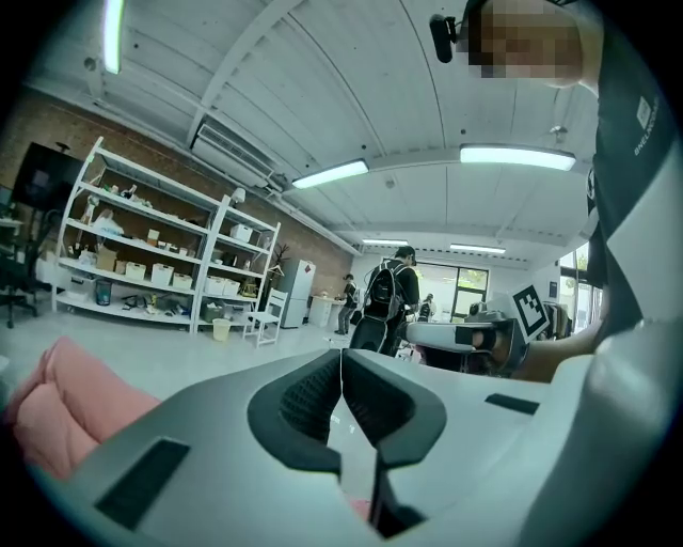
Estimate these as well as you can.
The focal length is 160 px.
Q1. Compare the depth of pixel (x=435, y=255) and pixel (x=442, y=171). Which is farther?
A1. pixel (x=435, y=255)

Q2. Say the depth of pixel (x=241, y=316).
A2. approximately 2.64 meters

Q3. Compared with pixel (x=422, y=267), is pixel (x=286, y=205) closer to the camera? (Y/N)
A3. Y

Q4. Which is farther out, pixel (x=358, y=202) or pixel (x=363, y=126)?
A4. pixel (x=358, y=202)

